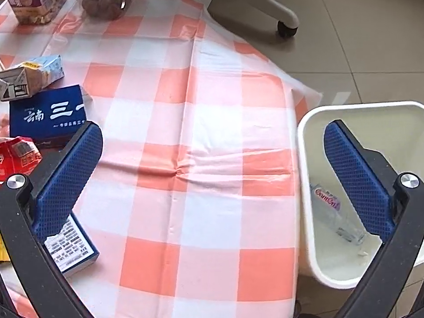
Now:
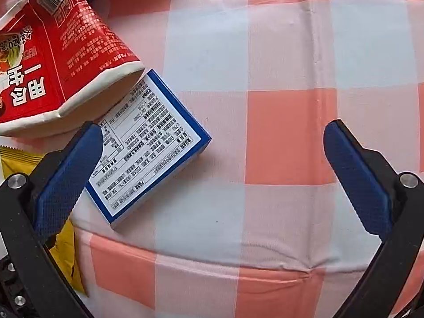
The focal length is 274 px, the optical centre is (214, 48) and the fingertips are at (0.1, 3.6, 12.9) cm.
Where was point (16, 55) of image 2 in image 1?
out of view
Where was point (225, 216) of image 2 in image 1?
[105, 301]
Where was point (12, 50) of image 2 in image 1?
out of view
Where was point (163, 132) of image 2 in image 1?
[73, 244]
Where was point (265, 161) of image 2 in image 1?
[132, 275]
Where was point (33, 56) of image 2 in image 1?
[2, 175]
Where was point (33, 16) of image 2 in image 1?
[6, 151]
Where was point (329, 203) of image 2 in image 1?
[170, 307]
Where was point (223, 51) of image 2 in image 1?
[116, 210]
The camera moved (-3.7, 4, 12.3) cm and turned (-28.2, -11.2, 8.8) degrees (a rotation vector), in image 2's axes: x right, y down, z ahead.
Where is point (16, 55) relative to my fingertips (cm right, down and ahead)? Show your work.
In image 1: out of view, so can't triangulate
Depth by eye ≈ 16.8 cm
Right of the camera ≈ -15.1 cm
Down from the camera ≈ 0.5 cm
Offset = (right, down, depth) − fingertips = (-15.1, 0.5, 16.8) − (0.1, 3.6, 12.9) = (-15.2, -3.1, 3.9) cm
Is that point where the fingertips would close? no
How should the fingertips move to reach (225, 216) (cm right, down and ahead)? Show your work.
In image 1: (105, 301)
Lens distortion: too large to triangulate
Depth by eye ≈ 14.2 cm
Right of the camera ≈ 0.6 cm
Down from the camera ≈ 10.1 cm
Offset = (right, down, depth) − fingertips = (0.6, 10.1, 14.2) − (0.1, 3.6, 12.9) = (0.5, 6.5, 1.3) cm
Is that point where the fingertips would close? no
